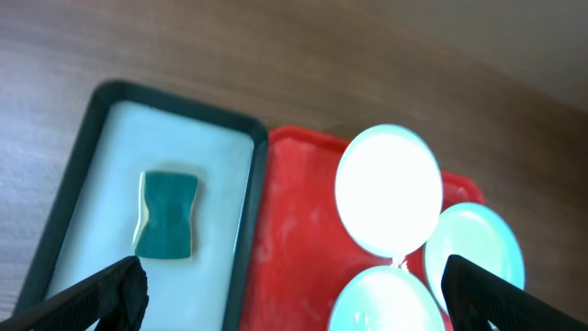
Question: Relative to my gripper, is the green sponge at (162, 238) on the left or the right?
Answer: left

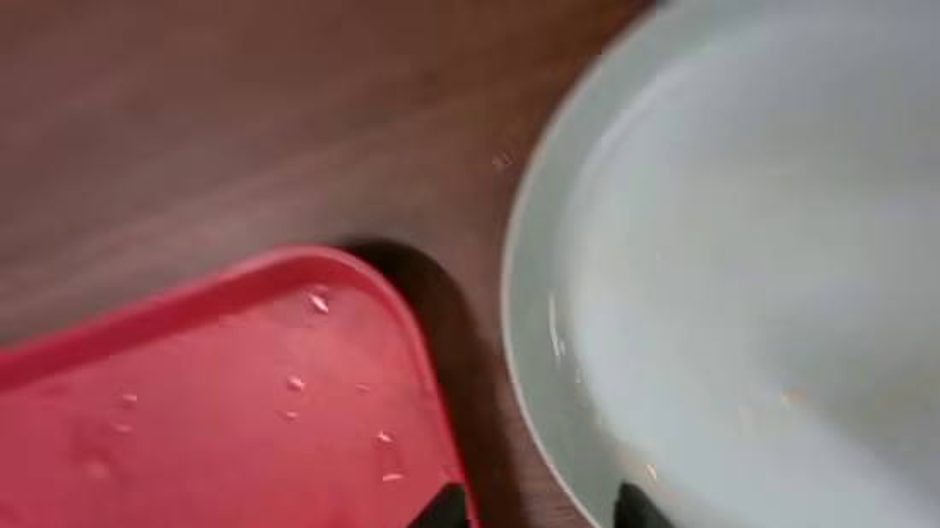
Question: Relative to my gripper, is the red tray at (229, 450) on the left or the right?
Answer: left

